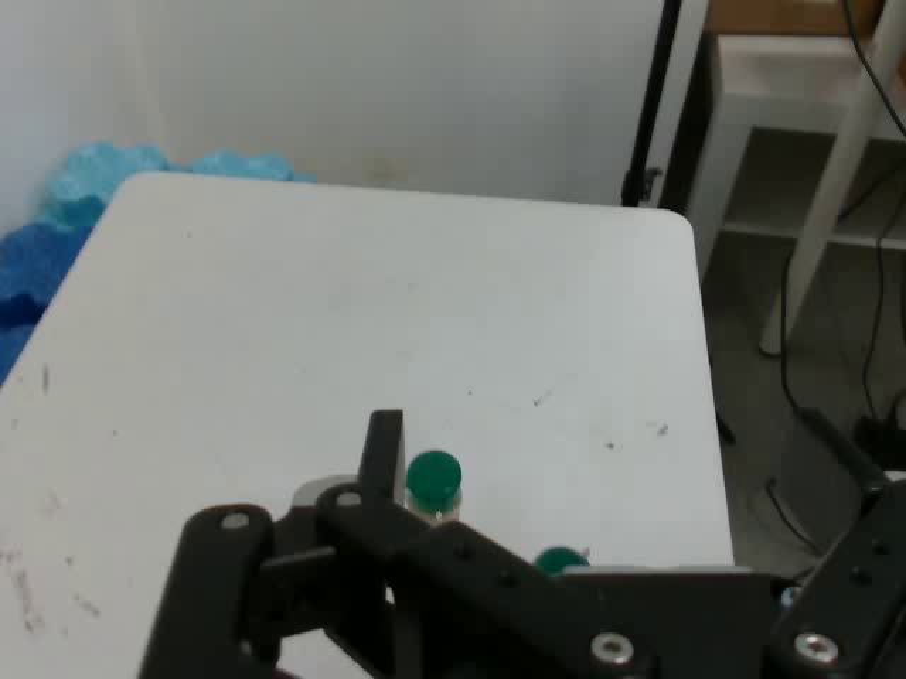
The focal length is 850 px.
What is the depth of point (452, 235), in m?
0.856
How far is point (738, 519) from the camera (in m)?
1.262
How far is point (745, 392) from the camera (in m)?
1.415
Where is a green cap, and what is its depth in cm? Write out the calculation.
Pixel: (435, 473)
Edges: (433, 451), (433, 511)
Size in the image = 511 − 451 = 60 px
True size ≈ 3.8 cm
Depth = focal length × true size / size in the image = 850 × 3.8 / 60 = 53.8 cm
